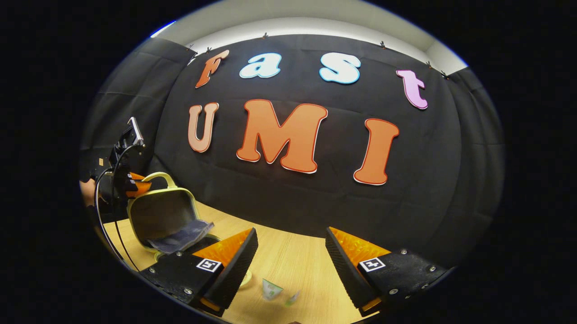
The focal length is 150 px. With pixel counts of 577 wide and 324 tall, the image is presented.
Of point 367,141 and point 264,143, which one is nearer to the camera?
point 367,141

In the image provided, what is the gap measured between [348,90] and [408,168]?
42.5 cm

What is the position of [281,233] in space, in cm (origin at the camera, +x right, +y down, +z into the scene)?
(-4.3, 35.9, 62.1)

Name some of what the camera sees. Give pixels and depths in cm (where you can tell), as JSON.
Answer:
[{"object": "light wooden table", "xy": [288, 256], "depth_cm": 46.7}, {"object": "cable", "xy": [98, 212]}, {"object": "handle", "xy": [164, 175]}]

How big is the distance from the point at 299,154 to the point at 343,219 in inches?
14.17

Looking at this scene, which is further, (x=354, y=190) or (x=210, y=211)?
(x=210, y=211)

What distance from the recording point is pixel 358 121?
0.473 m

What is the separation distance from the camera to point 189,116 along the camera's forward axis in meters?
0.672

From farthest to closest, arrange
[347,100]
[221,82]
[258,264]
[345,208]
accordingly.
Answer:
[221,82]
[345,208]
[347,100]
[258,264]

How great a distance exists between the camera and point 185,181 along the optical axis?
74.2 centimetres

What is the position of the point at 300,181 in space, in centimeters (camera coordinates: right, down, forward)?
(3.8, 6.4, 56.0)

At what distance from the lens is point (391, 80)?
407 millimetres

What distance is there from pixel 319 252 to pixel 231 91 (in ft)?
3.075

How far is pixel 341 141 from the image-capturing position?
1.631ft

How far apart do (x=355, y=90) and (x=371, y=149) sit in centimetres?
27.6

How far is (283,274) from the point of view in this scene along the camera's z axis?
359mm

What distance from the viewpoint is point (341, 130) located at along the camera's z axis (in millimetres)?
492

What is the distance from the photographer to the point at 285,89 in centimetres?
52.8
